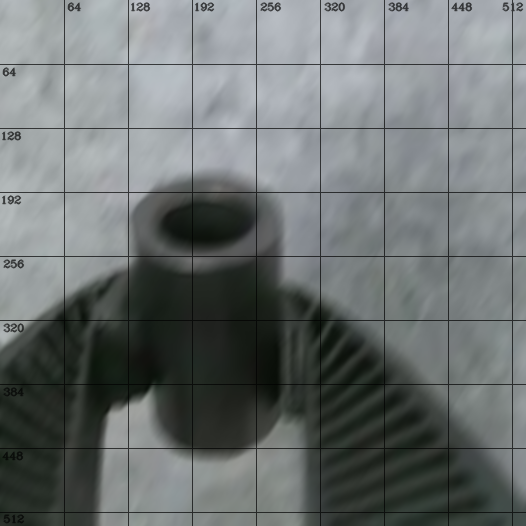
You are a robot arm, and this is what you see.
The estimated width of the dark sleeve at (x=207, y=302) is 1.0 inches.
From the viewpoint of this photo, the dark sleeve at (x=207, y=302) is 4.4 inches away.
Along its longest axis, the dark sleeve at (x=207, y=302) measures 1.6 inches.
